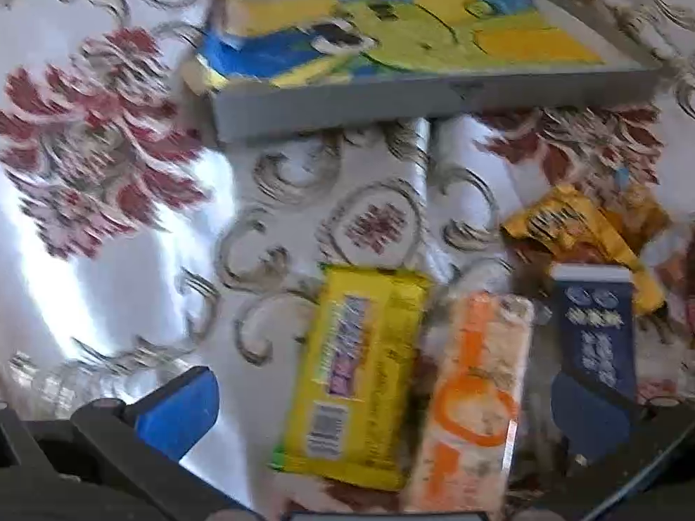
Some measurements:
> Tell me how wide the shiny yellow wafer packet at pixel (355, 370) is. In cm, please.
5cm wide.
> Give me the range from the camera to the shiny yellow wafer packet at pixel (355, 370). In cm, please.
Approximately 24cm.
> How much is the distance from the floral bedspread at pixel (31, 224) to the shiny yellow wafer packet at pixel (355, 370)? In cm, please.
About 19cm, straight-line.
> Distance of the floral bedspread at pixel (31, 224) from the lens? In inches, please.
Looks like 9in.
